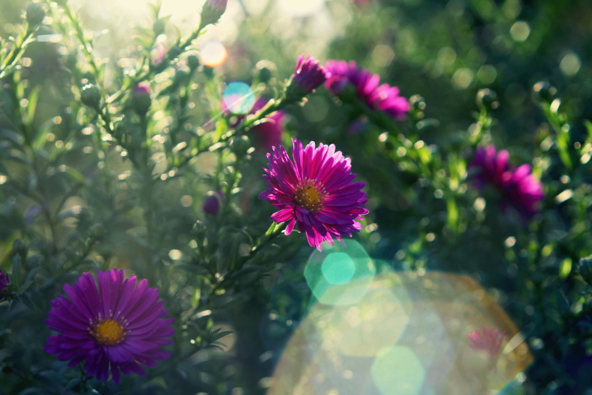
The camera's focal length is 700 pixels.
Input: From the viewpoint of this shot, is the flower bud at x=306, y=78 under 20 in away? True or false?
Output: true
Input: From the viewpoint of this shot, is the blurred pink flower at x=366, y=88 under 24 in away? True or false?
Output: true
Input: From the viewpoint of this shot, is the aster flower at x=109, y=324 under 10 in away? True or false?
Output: true
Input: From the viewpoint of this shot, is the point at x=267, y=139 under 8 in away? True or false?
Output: false
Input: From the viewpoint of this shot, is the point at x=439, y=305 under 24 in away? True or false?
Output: true
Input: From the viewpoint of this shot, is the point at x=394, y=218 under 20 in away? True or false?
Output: true
